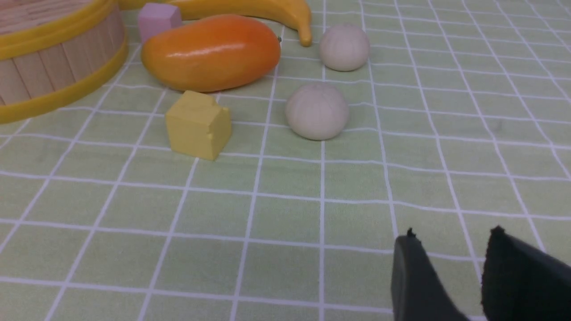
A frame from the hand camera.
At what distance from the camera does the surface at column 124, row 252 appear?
Approximately 0.249 m
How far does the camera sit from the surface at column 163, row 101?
Approximately 0.363 m
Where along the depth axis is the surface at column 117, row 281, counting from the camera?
Approximately 0.235 m
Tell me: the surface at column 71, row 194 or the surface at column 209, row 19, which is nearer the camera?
The surface at column 71, row 194
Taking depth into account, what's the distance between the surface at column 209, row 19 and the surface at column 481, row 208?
Approximately 0.273 m
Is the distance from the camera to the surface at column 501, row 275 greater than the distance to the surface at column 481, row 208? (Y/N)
N
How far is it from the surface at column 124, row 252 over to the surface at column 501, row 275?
Approximately 0.217 m
